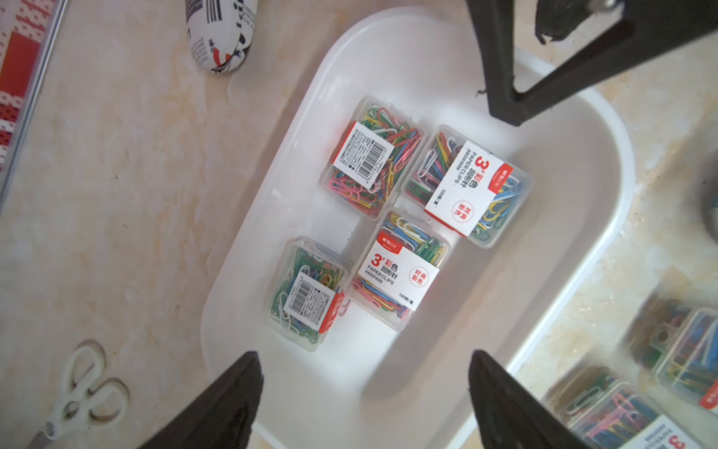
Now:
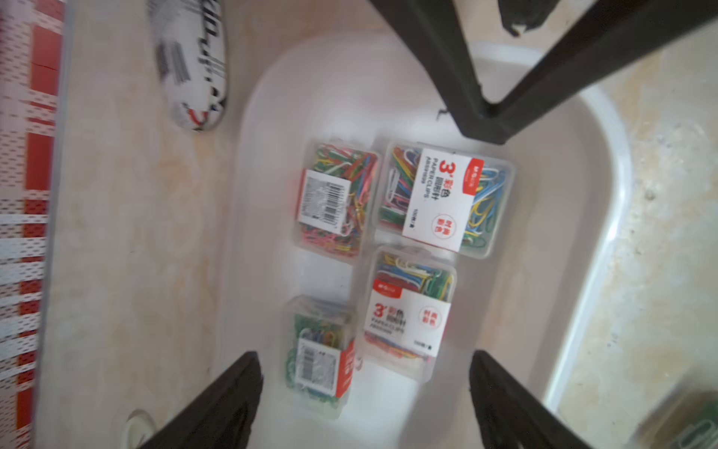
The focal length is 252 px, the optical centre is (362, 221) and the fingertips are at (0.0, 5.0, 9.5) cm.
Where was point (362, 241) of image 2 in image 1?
[385, 204]
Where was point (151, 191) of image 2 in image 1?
[149, 122]
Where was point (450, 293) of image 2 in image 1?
[441, 261]
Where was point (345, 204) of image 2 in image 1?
[382, 164]
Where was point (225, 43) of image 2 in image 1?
out of view
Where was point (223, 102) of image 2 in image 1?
[246, 51]
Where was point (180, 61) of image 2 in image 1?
[213, 1]
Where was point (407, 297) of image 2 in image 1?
[405, 255]
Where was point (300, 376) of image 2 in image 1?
[290, 306]
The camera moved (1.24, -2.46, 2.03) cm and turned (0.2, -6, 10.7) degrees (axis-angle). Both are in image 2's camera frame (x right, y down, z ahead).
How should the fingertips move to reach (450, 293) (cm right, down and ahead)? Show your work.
Match in image 1: (441, 261)
Lens distortion: small
With the camera's turn undone = (441, 261) rotated by (-0.2, 6, -10.7) degrees = (477, 245)
Parallax in y = 245 - 293 = -48 px
Pixels from centre = 245 - 221 = 24 px
Depth = (focal length × move down - pixels from centre × move ahead) / parallax = (252 × (-2.46) - 24 × 2.03) / (-48) = (-619.92 - 48.72) / (-48) = -668.64 / (-48) = 13.9 cm
Right of the camera ≈ 4.8 cm
Down from the camera ≈ 3.7 cm
From the fingertips = (right, down, depth) - fingertips = (4.8, 3.7, 13.9) - (0.0, 5.0, 9.5) = (4.8, -1.3, 4.4) cm
Between the fingers? no
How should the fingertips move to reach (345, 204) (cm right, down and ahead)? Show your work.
Match in image 1: (382, 164)
Lens distortion: small, but non-square pixels can throw off triangulation
Estimated depth ≈ 15.6 cm
Right of the camera = (x - centre x) × depth / focal length = (345 - 362) × 15.6 / 252 = -1.1 cm
Down from the camera = (y - centre y) × depth / focal length = (204 - 221) × 15.6 / 252 = -1.1 cm
From the fingertips = (right, down, depth) - fingertips = (-1.1, -1.1, 15.6) - (0.0, 5.0, 9.5) = (-1.1, -6.1, 6.1) cm
Between the fingers? no
